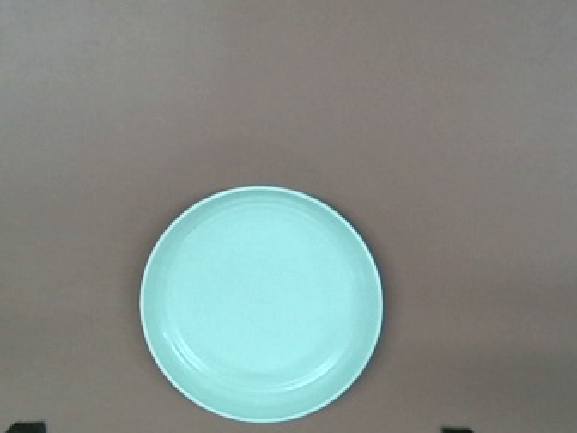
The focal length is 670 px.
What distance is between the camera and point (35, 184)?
1.852ft

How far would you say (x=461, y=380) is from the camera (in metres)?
0.571

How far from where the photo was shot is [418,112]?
0.541 meters

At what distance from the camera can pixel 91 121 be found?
55.4cm

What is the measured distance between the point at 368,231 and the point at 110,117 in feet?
0.770

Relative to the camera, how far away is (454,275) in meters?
0.559

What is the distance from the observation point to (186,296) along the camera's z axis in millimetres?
563

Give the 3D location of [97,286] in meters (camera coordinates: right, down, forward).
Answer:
(-0.165, 0.060, 0.575)

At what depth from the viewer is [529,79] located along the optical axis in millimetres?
534

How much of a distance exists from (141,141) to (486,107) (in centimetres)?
28.6

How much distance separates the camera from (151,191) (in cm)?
56.0

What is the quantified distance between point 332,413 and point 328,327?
79 millimetres

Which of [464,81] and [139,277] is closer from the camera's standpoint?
[464,81]

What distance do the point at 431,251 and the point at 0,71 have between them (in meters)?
0.391

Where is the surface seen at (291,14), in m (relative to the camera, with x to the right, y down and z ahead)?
(0.002, -0.164, 0.535)

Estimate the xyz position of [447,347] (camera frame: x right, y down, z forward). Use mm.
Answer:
(135, 112, 568)

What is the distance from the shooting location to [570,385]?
1.863 ft

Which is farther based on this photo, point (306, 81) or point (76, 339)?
point (76, 339)

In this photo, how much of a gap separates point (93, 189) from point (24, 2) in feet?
0.538

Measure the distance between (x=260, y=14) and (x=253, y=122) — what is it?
0.288ft

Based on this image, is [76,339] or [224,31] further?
[76,339]
